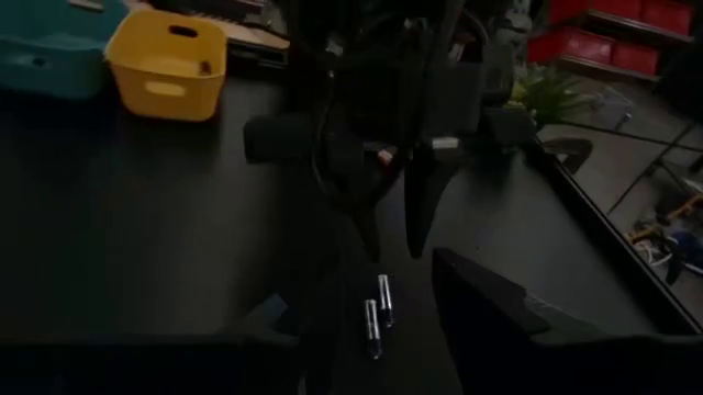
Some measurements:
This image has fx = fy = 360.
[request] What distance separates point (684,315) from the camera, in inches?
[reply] 14.0 inches or so.
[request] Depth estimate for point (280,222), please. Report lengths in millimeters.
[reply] 319 millimeters, roughly.
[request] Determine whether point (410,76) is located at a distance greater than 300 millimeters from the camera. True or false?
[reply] False
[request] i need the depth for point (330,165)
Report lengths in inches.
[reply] Its depth is about 8.4 inches.
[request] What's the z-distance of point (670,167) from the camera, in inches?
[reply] Depth: 108.1 inches.
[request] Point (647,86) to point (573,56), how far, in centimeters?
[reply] Estimated: 99.4 centimeters.
